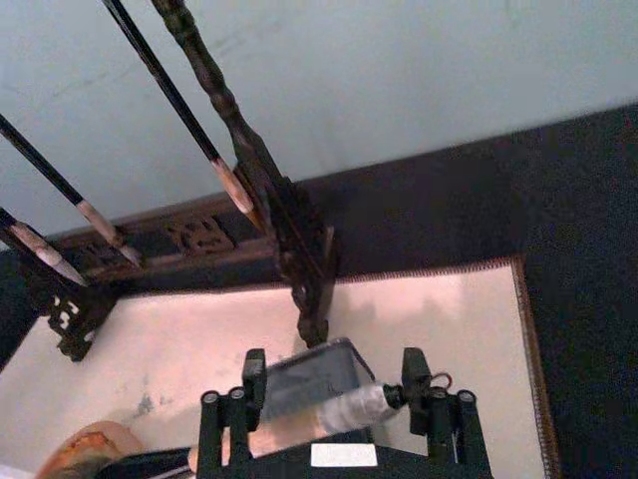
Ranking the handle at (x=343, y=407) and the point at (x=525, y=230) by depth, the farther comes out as the point at (x=525, y=230).
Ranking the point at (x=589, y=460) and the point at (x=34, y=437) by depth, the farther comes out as the point at (x=34, y=437).
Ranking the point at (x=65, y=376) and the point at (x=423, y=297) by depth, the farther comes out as the point at (x=65, y=376).
